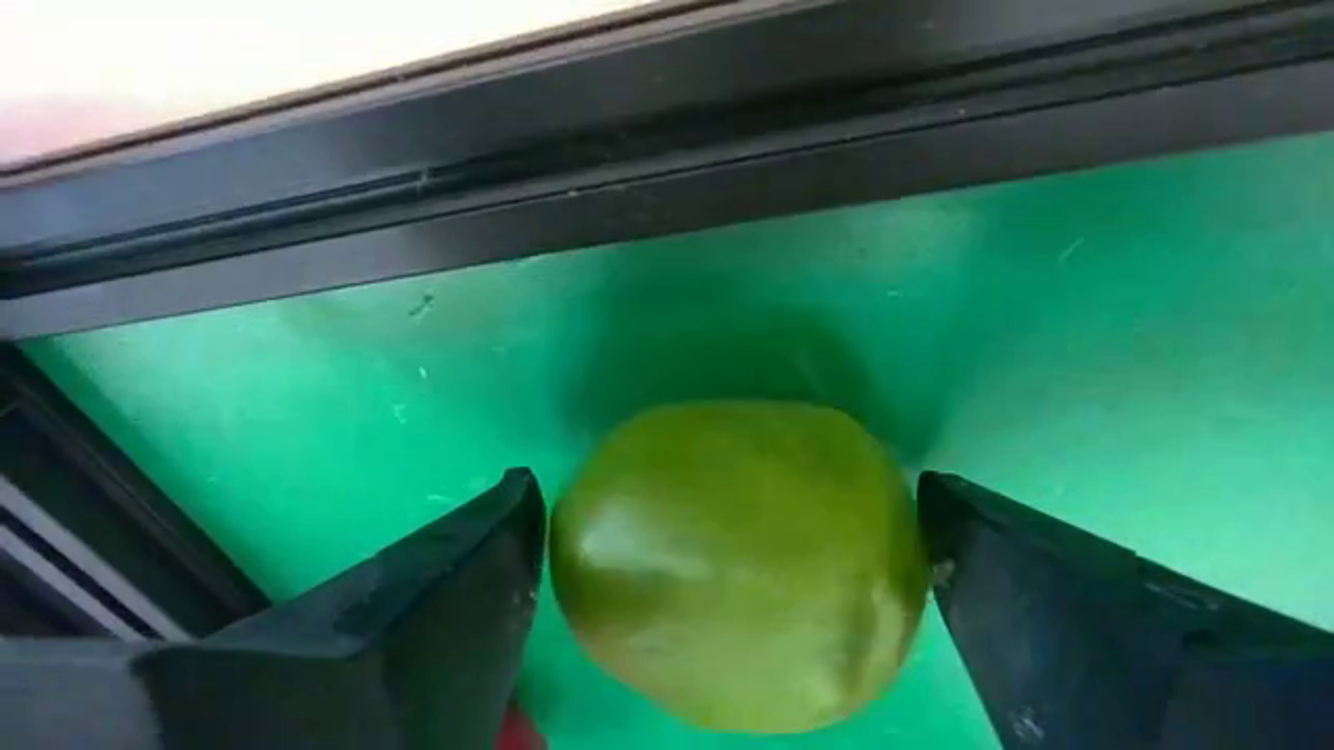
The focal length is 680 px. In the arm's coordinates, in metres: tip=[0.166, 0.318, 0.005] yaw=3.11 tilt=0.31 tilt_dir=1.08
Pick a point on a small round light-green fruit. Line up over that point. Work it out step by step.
Small round light-green fruit: pixel (734, 563)
Spot straight below the gripper: (735, 500)
Error right in the picture ≈ 0.001 m
Error up in the picture ≈ 0.008 m (measured parallel to the ground, though from here the point appears below the landing spot)
Picture right, in the arm's axes = (cos(yaw), sin(yaw)) = (cos(3.11), sin(3.11)) = (-1.000, 0.032)
Picture up, in the arm's axes = (-sin(yaw), cos(yaw)) = (-0.032, -1.000)
Move = error right × picture right + error up × picture up = 0.001 × (-1.000, 0.032) + 0.008 × (-0.032, -1.000) = (-0.001, -0.008) m
New position = tip + move = (0.166, 0.318) + (-0.001, -0.008) = (0.165, 0.310) m
Distance to move = √((-0.001)² + (-0.008)²) = 0.008 m
Already lined up (within 0.02 m)? 0.008 < 0.02, so yes
